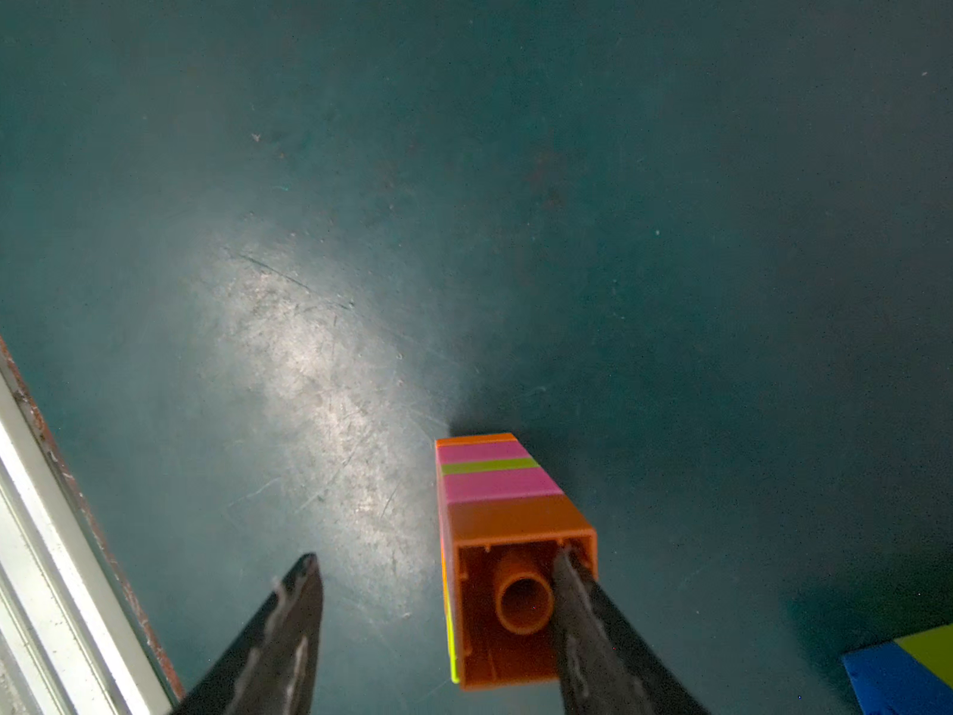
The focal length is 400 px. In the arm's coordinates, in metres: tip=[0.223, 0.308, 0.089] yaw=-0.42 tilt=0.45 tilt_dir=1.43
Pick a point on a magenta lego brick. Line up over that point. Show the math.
Magenta lego brick: at (508, 482)
Going straight down, the gripper lands at: (454, 469)
Error right in the picture: about 0.020 m
Error up in the picture: about 0.012 m (measured parallel to the ground, though from here the point appears below the landing spot)
Picture right, in the arm's axes = (cos(yaw), sin(yaw)) = (cos(-0.42), sin(-0.42)) = (0.913, -0.408)
Picture up, in the arm's axes = (-sin(yaw), cos(yaw)) = (0.408, 0.913)
Move = error right * picture right + error up * picture up = 0.020 * (0.913, -0.408) + 0.012 * (0.408, 0.913) = (0.023, 0.003) m
Target = tip + move = (0.223, 0.308) + (0.023, 0.003) = (0.246, 0.311) m
Distance to move = sqrt(0.023^2 + 0.003^2) = 0.023 m
Lined up before moving (within 0.02 m)? 0.023 >= 0.02, so no
